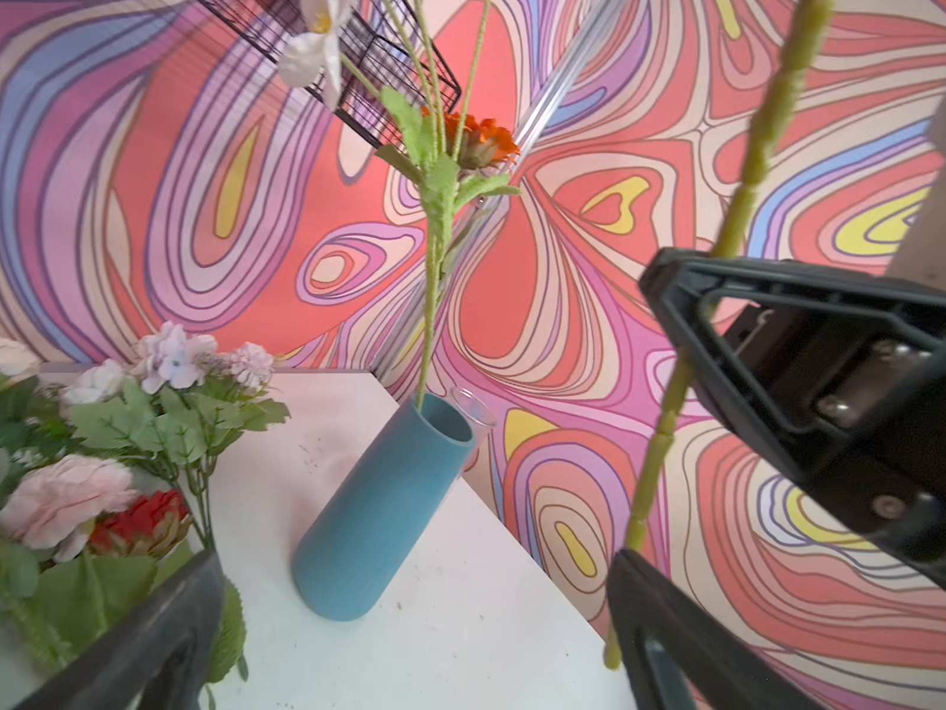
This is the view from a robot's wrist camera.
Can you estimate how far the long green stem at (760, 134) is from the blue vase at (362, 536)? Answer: About 35.2 centimetres.
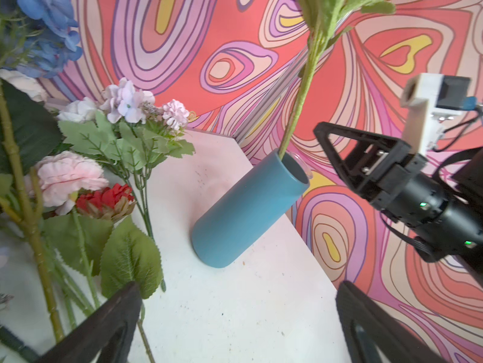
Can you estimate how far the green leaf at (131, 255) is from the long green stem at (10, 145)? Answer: About 15.7 centimetres.
